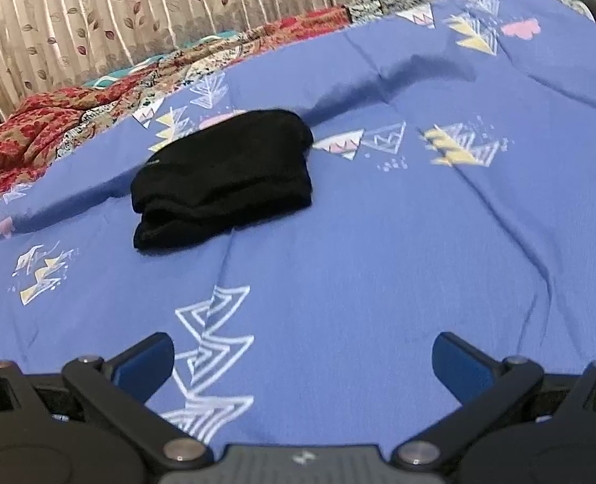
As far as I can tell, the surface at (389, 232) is 33.4 cm from the camera.
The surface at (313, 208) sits 41.3 cm from the camera.
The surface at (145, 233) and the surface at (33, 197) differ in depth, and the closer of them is the surface at (145, 233).
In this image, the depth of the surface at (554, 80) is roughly 48.2 cm.
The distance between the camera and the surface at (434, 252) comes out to 29.2 cm.
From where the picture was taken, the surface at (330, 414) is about 20.9 cm away.
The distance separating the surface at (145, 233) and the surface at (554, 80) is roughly 63.1 cm.
